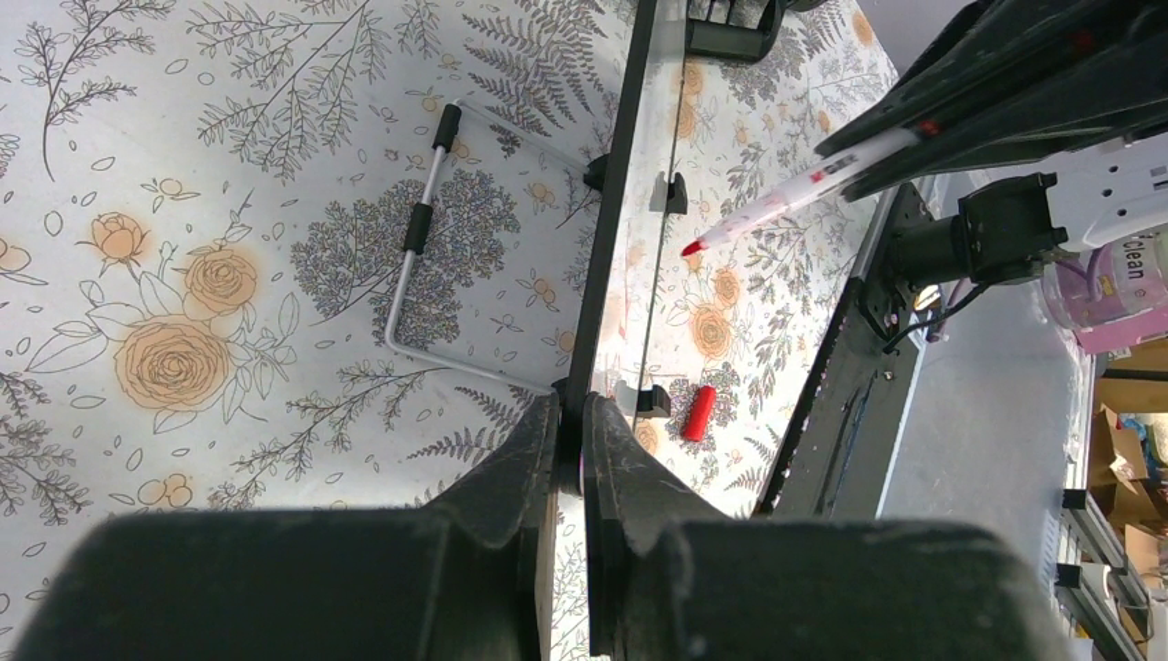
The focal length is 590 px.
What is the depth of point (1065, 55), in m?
0.152
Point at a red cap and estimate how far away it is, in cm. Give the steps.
Position in the image: (703, 400)
Opposite edges: (690, 439), (709, 386)
Apparent size = sqrt((709 - 690)^2 + (439 - 386)^2) = 56 px
Actual size: about 4.0 cm
Depth = focal length * actual size / apparent size = 590 * 4.0 / 56 = 42.1 cm
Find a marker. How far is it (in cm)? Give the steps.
Position in the image: (809, 186)
Opposite edges: (695, 252), (908, 129)
Apparent size = sqrt((908 - 695)^2 + (252 - 129)^2) = 246 px
Actual size: about 7.3 cm
Depth = focal length * actual size / apparent size = 590 * 7.3 / 246 = 17.5 cm
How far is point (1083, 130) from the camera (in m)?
0.172
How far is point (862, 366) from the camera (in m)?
0.546
